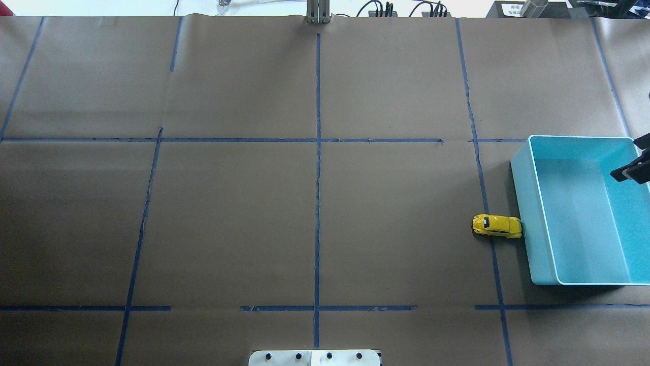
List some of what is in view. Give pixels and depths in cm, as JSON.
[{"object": "black power strip", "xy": [442, 11], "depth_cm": 112.9}, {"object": "aluminium frame post", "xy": [317, 11], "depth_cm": 99.0}]
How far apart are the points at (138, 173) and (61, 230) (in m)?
0.206
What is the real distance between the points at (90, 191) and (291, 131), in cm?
49.9
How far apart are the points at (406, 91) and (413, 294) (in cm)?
52.0
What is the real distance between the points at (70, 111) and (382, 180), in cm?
82.7
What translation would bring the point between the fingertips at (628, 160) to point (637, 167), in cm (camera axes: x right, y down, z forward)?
-5.0, 1.6, -7.4
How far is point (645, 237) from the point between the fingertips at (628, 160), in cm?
25.2
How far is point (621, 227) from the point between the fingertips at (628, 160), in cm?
27.5
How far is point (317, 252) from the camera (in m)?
0.796
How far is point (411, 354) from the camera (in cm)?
72.9
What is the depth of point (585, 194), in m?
0.844
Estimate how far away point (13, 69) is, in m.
0.965
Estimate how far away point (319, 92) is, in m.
0.944
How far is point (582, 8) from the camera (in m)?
1.155
